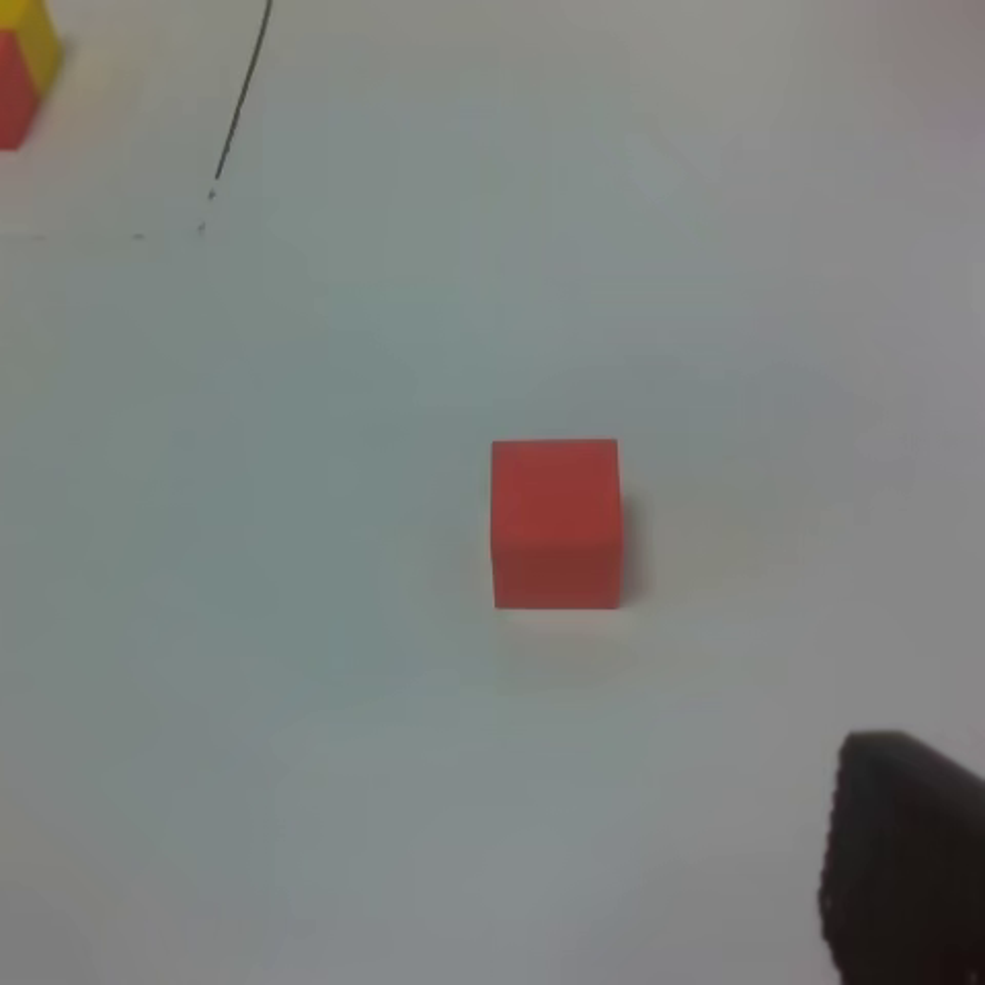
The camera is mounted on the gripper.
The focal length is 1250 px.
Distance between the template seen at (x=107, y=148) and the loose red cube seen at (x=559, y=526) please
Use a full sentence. As the crow flies, the template seen at (x=107, y=148) to the loose red cube seen at (x=559, y=526) is 33 cm.
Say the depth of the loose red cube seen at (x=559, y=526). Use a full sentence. From the lens, the loose red cube seen at (x=559, y=526) is about 38 cm away.
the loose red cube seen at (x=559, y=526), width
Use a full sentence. The real-world width of the loose red cube seen at (x=559, y=526) is close to 4 cm.
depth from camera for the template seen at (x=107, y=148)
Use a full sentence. In camera coordinates, the template seen at (x=107, y=148) has a depth of 60 cm.
